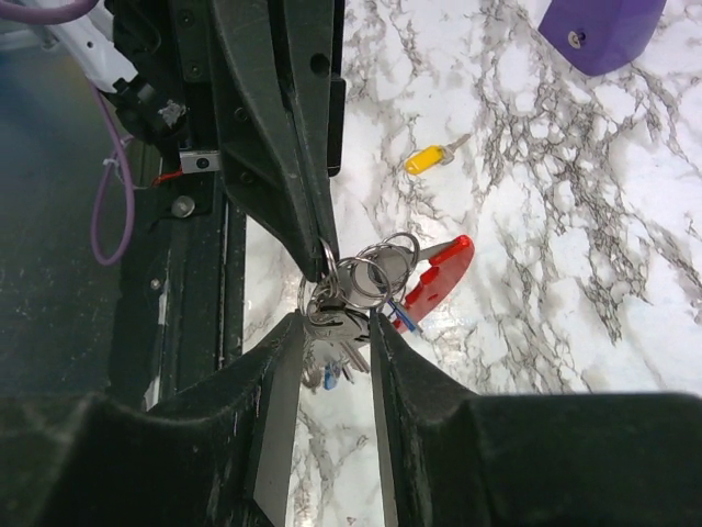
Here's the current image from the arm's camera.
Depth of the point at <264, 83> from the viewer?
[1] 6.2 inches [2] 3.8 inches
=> 1
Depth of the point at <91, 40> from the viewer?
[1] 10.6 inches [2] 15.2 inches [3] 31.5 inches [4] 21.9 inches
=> 2
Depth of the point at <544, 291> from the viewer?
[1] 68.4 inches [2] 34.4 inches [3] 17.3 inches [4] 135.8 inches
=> 3
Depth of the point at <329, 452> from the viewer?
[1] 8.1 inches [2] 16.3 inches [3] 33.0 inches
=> 2
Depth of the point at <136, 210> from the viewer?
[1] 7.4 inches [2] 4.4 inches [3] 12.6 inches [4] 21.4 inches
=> 4
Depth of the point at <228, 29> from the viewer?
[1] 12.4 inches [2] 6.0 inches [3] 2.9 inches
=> 2
